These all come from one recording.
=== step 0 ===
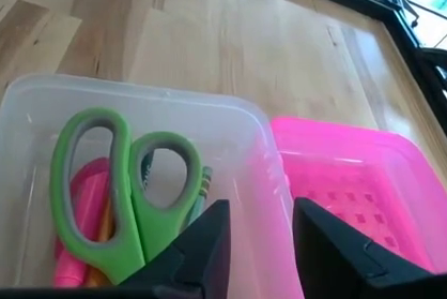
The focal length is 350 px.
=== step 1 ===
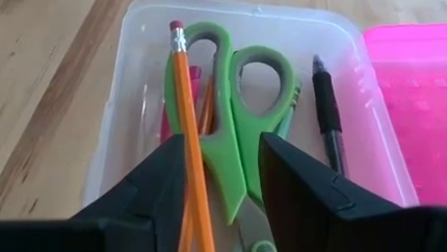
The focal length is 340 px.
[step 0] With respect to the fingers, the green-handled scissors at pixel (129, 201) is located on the left.
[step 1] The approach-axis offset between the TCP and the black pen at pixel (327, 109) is eight centimetres.
